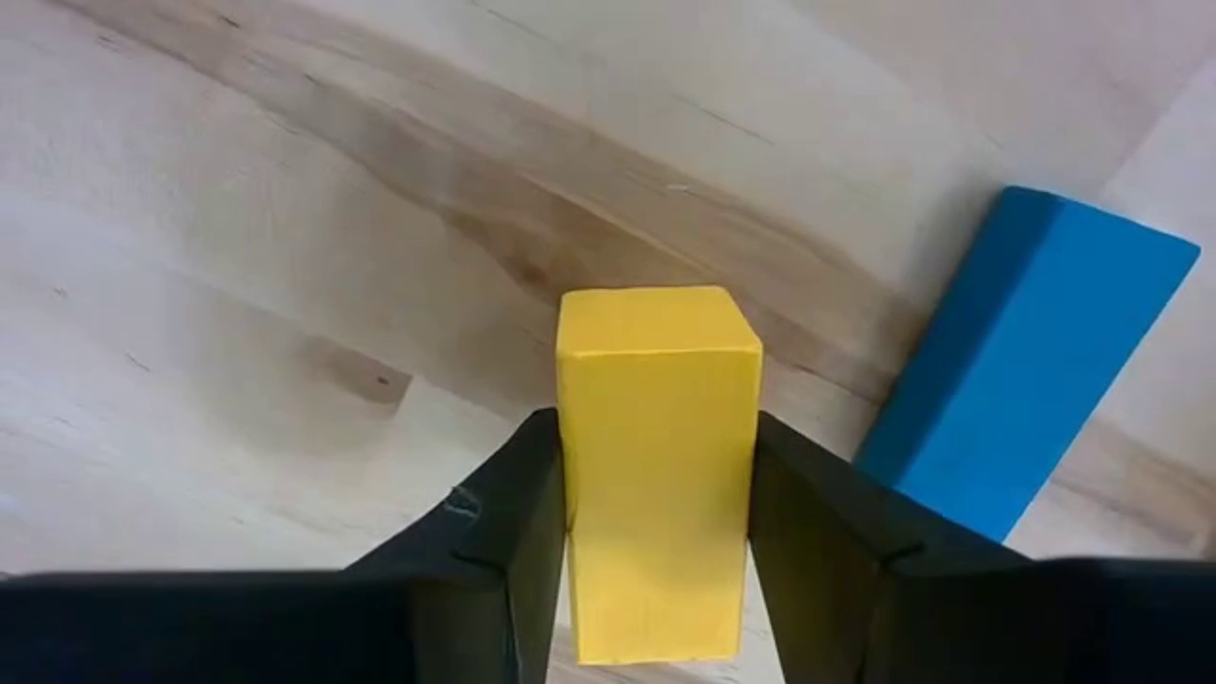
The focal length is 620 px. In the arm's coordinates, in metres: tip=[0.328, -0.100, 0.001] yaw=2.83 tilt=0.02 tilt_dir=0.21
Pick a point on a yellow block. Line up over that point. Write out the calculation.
Yellow block: pixel (654, 474)
Going straight down, the gripper lands at: (666, 443)
Gap right in the picture: about -0.003 m
Gap up in the picture: about 0.002 m
Picture right, in the arm's axes = (cos(yaw), sin(yaw)) = (cos(2.83), sin(2.83)) = (-0.952, 0.307)
Picture up, in the arm's axes = (-sin(yaw), cos(yaw)) = (-0.307, -0.952)
Move = gap right * picture right + gap up * picture up = -0.003 * (-0.952, 0.307) + 0.002 * (-0.307, -0.952) = (0.002, -0.003) m
Target = tip + move = (0.328, -0.100) + (0.002, -0.003) = (0.330, -0.103) m
Length of the move = sqrt(0.002^2 + (-0.003)^2) = 0.004 m
Already lined up (within 0.02 m)? 0.004 < 0.02, so yes
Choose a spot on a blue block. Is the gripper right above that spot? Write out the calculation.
Blue block: pixel (1028, 380)
Going straight down, the gripper lands at: (666, 443)
Gap right in the picture: about 0.062 m
Gap up in the picture: about 0.012 m
Picture right, in the arm's axes = (cos(yaw), sin(yaw)) = (cos(2.83), sin(2.83)) = (-0.952, 0.307)
Picture up, in the arm's axes = (-sin(yaw), cos(yaw)) = (-0.307, -0.952)
Move = gap right * picture right + gap up * picture up = 0.062 * (-0.952, 0.307) + 0.012 * (-0.307, -0.952) = (-0.063, 0.008) m
Target = tip + move = (0.328, -0.100) + (-0.063, 0.008) = (0.265, -0.092) m
Length of the move = sqrt((-0.063)^2 + 0.008^2) = 0.064 m
Lined up (within 0.02 m)? 0.064 >= 0.02, so no
